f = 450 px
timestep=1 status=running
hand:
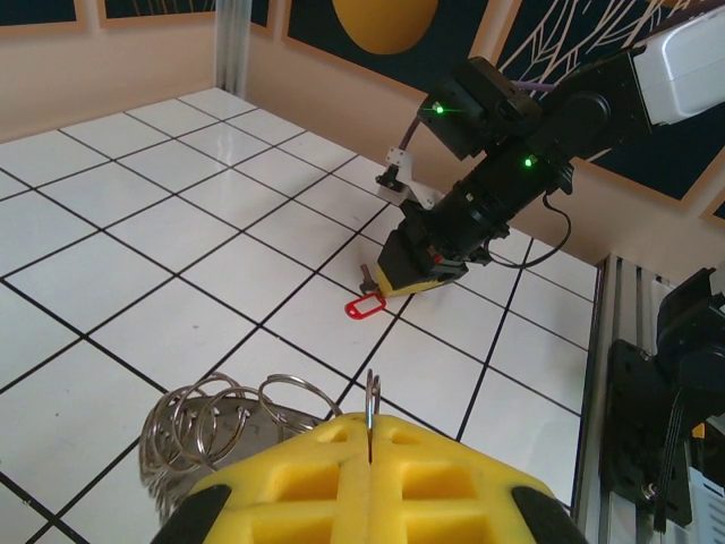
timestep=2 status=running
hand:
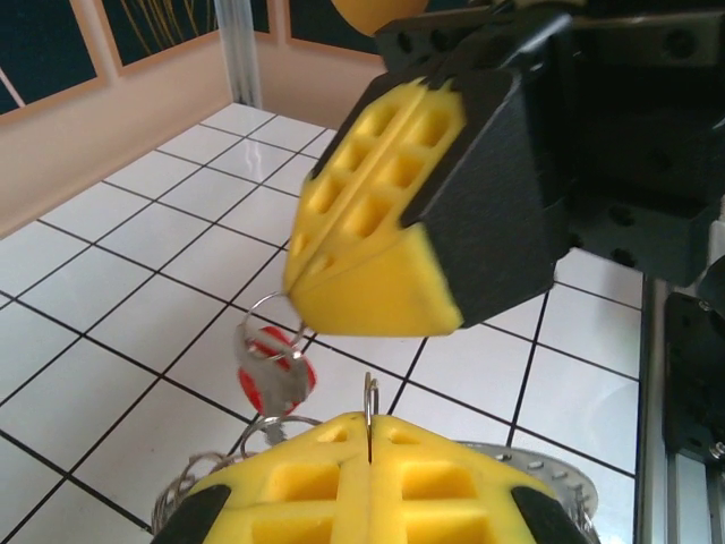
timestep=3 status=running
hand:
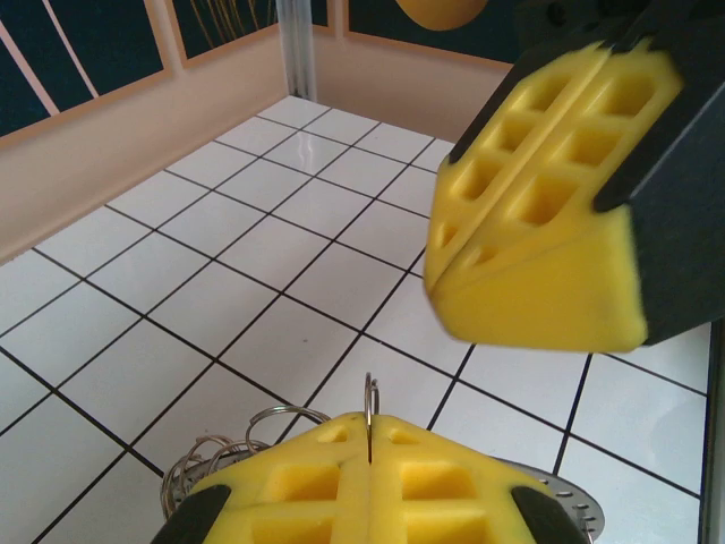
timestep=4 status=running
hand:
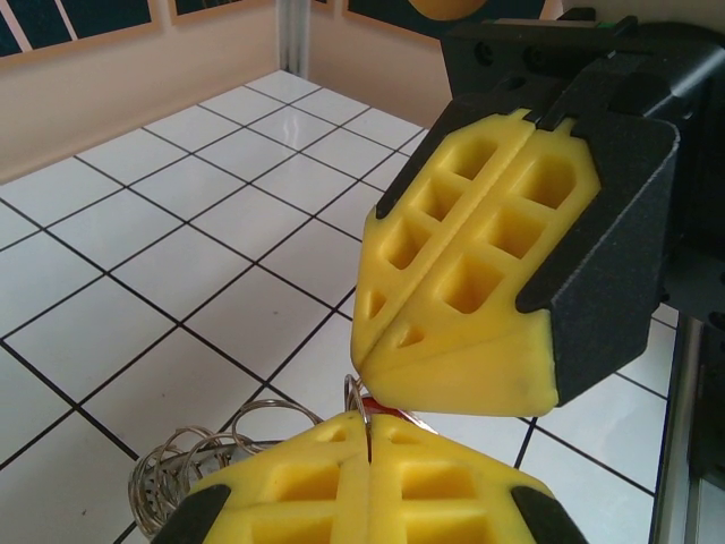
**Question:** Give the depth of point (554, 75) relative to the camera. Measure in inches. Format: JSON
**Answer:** {"answer_in": 4.2}

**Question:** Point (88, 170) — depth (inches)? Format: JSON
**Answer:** {"answer_in": 21.1}

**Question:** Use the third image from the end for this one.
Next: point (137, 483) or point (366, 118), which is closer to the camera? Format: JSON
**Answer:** {"answer": "point (366, 118)"}

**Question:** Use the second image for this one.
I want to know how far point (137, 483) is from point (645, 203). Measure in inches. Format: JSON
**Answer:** {"answer_in": 14.8}

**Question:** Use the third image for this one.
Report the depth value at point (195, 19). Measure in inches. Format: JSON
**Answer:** {"answer_in": 25.3}

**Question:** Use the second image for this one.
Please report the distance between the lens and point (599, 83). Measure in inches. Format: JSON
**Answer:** {"answer_in": 4.1}

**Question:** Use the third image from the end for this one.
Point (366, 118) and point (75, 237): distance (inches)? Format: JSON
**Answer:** {"answer_in": 21.4}

